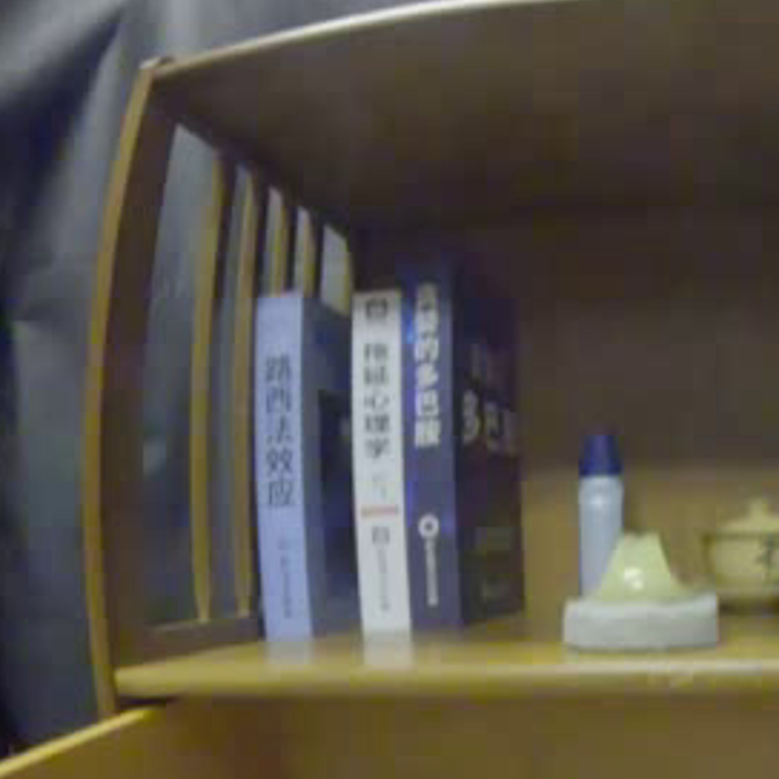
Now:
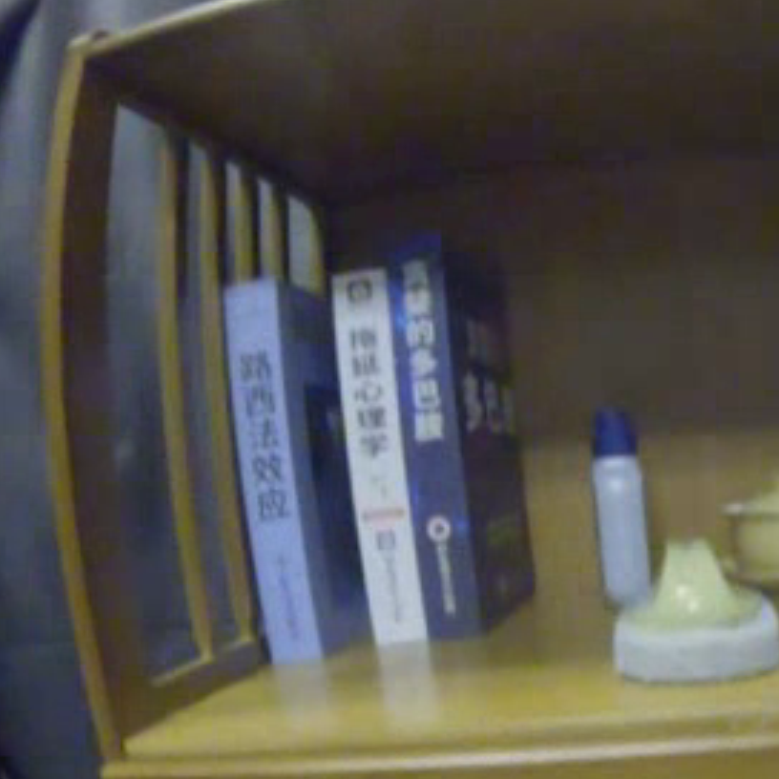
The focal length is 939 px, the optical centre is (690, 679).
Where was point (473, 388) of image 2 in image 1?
[474, 404]
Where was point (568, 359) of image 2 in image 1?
[570, 389]
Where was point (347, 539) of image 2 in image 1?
[347, 534]
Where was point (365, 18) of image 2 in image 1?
[395, 62]
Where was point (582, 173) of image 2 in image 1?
[596, 220]
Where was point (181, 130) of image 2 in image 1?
[232, 154]
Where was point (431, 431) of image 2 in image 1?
[428, 437]
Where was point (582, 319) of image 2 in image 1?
[586, 354]
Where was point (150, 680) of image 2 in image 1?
[148, 630]
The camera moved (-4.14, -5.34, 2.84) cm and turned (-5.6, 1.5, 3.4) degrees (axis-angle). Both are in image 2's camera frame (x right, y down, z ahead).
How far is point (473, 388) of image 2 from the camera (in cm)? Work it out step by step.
Match in image 1: (474, 404)
Lens distortion: too large to triangulate
Depth by eye ≈ 54.2 cm
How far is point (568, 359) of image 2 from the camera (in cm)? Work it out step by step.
Match in image 1: (570, 389)
Lens distortion: too large to triangulate
Depth by eye ≈ 64.9 cm
